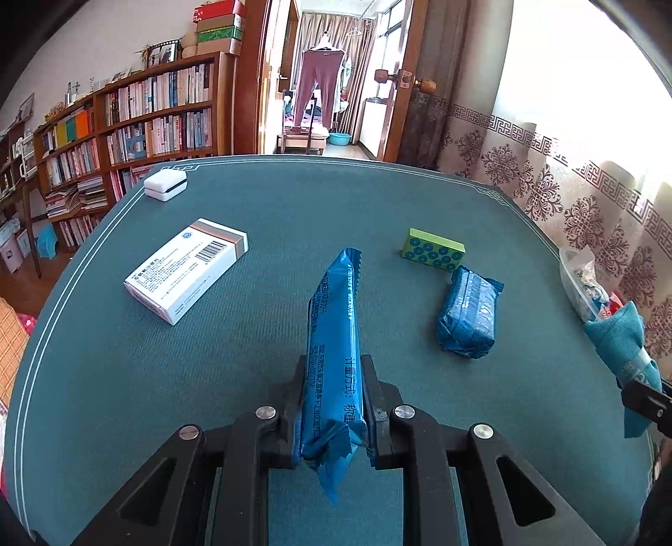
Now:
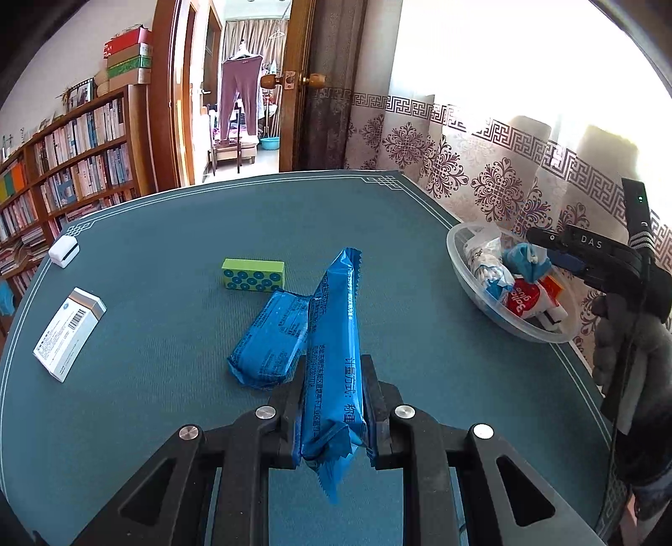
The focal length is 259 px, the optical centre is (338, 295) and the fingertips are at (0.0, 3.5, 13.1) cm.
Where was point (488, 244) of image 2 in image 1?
[586, 266]
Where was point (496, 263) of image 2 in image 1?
[595, 284]
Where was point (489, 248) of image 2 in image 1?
[587, 270]
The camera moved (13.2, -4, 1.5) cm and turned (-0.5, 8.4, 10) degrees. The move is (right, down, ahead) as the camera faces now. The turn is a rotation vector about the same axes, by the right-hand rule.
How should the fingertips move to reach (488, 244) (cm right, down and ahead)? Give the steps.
In image 1: (586, 266)
Lens distortion: too large to triangulate
Estimated depth: about 28.4 cm
Right of the camera: about 19.0 cm
Down from the camera: about -6.4 cm
From the fingertips = (right, down, depth) - fingertips = (19.0, -6.4, 28.4) - (0.0, 3.5, 13.1) = (19.0, -9.9, 15.3) cm
Between the fingers? no
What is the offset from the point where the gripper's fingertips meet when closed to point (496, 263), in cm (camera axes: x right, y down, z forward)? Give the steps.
In image 1: (595, 284)
Lens distortion: too large to triangulate
Estimated depth: about 25.3 cm
Right of the camera: about 17.9 cm
Down from the camera: about -3.6 cm
From the fingertips = (right, down, depth) - fingertips = (17.9, -3.6, 25.3) - (0.0, 3.5, 13.1) = (17.9, -7.1, 12.2) cm
Between the fingers? no
